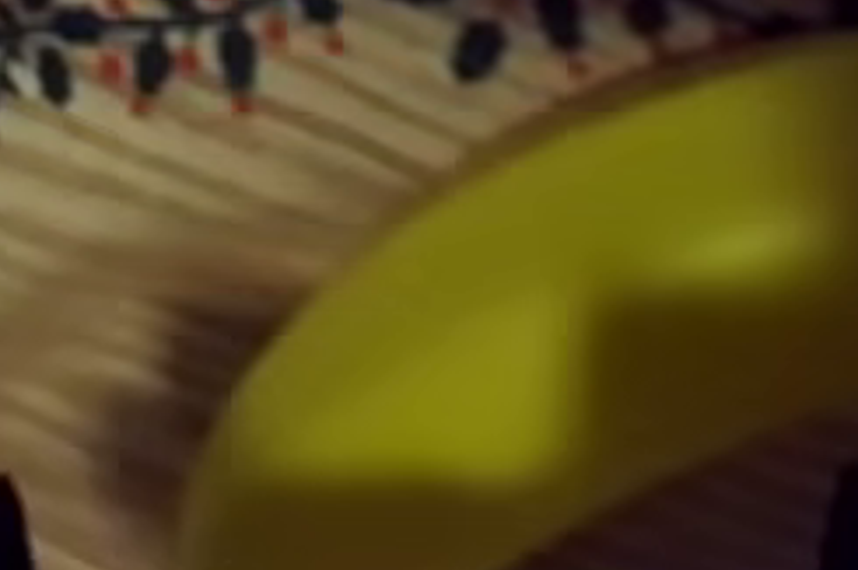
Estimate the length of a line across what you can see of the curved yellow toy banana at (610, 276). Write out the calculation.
Physical size ≈ 3.5 cm
Edge pixels: (523, 148), (726, 445)
Size in pixels = √((726 - 523)² + (445 - 148)²) = 360 px
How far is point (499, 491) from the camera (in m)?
0.13
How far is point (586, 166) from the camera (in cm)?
12.6
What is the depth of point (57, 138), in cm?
16.7
